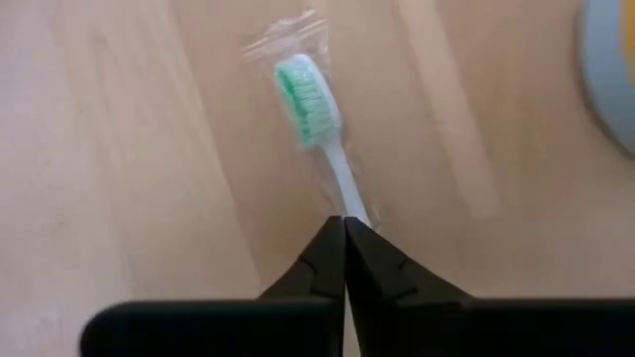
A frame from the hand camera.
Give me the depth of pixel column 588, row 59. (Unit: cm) 10.6cm
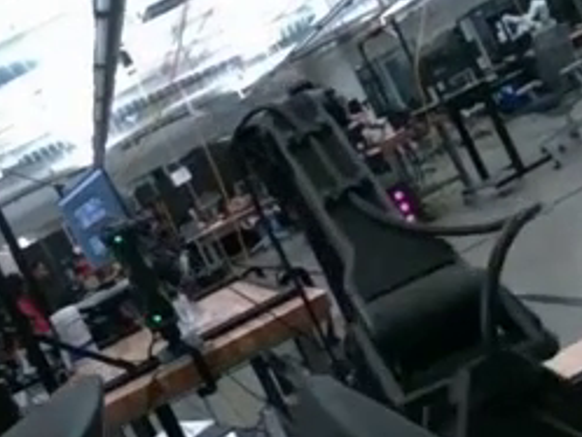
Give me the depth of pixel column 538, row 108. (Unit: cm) 620.8cm
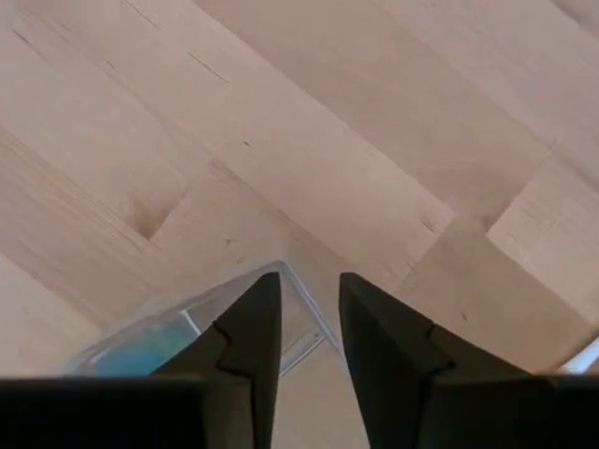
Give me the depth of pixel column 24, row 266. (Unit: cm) 17.6cm
